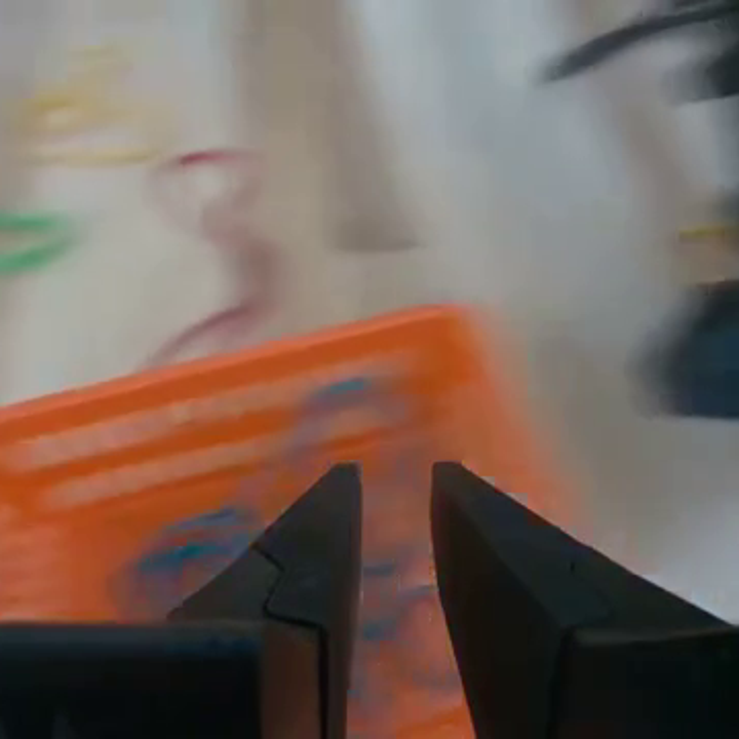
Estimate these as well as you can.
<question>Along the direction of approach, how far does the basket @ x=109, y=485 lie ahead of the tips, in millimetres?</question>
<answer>88 millimetres.</answer>
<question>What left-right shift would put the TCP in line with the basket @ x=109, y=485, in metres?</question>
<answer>0.082 metres to the left.</answer>
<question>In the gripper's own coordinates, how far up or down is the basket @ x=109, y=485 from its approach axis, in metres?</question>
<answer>0.051 metres down.</answer>
